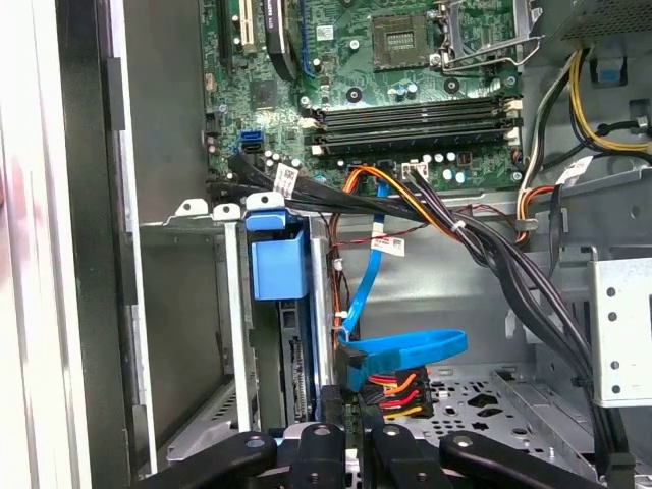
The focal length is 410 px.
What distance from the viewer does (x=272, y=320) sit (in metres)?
0.187

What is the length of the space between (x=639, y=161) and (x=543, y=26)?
0.431 feet

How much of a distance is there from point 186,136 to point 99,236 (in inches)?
5.17

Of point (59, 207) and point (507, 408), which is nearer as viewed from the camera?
point (507, 408)

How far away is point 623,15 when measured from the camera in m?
0.249

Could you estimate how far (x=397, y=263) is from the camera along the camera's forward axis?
334mm

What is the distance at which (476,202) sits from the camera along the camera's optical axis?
31.5cm

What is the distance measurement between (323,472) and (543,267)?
0.697 feet

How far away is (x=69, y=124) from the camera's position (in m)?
0.171

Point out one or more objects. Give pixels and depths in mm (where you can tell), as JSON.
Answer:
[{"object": "disk", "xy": [293, 361], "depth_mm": 187}, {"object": "blue ribbon cable", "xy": [402, 351]}]

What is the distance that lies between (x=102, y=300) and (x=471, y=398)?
0.244 m

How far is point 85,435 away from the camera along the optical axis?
17.5cm

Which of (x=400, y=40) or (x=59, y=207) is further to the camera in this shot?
(x=59, y=207)

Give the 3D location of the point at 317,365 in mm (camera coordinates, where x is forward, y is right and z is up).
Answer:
(192, -3, -55)

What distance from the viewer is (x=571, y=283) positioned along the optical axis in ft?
0.978

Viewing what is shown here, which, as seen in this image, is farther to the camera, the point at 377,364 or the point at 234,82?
the point at 234,82

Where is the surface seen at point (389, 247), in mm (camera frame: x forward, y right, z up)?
(272, 44, 1)

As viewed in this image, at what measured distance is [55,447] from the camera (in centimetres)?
36.4
